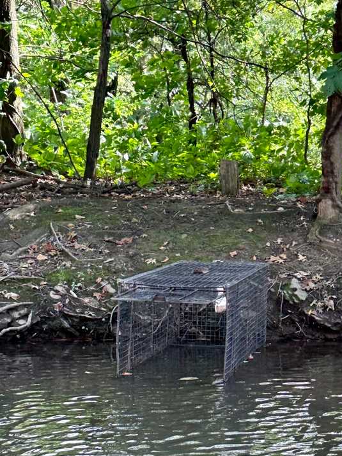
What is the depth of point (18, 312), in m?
9.352
